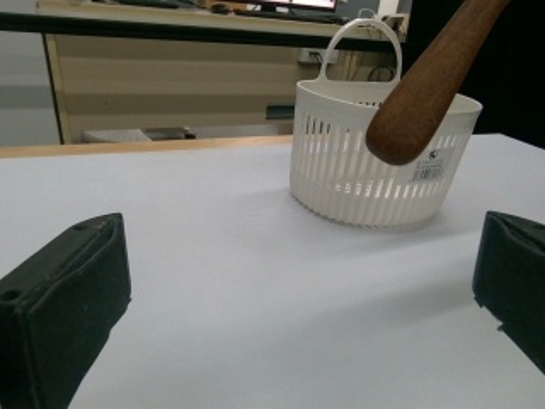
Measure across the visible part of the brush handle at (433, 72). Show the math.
Physical span ≈ 2.5 cm
Edges: (416, 61), (459, 89)
Apparent span = sqrt((459 - 416)^2 + (89 - 61)^2) = 51 px
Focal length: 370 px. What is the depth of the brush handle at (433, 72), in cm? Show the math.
Depth = focal length * physical span / apparent span = 370 * 2.5 / 51 = 18.1 cm
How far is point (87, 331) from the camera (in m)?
0.073
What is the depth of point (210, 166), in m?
0.400
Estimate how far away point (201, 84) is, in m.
1.440
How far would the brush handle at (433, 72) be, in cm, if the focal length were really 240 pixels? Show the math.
Depth = focal length * physical span / apparent span = 240 * 2.5 / 51 = 11.8 cm
